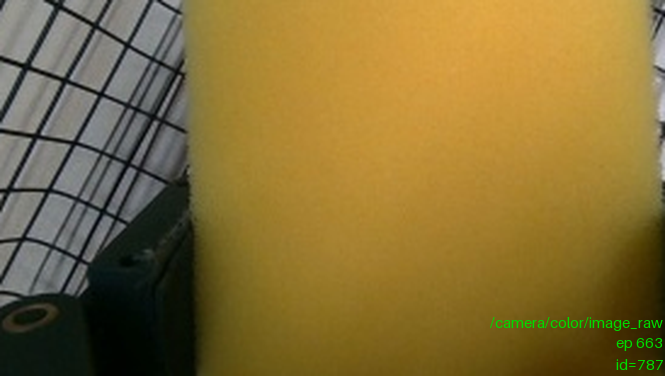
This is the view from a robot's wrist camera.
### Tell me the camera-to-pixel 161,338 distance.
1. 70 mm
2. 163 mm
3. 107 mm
1. 70 mm

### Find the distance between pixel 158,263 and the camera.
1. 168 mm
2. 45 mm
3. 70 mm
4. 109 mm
3. 70 mm

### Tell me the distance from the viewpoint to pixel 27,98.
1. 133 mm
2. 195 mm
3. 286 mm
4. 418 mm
1. 133 mm

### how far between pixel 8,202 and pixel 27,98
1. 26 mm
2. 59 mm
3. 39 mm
1. 26 mm

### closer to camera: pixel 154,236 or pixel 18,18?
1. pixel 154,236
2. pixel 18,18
1. pixel 154,236

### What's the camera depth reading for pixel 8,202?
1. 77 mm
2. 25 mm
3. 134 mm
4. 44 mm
3. 134 mm

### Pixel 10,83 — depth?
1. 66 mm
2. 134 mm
2. 134 mm

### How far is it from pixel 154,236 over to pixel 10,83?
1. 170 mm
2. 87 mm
2. 87 mm

